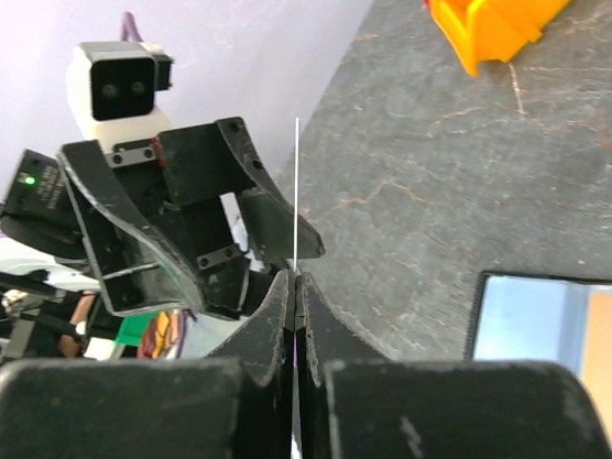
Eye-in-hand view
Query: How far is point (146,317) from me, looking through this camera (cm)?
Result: 106.4 centimetres
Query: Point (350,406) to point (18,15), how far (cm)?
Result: 76.4 centimetres
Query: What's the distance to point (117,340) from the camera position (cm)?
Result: 108.4 centimetres
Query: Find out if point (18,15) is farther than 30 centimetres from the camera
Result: yes
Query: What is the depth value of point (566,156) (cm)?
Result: 32.9 centimetres
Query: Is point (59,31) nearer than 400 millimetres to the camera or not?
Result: no
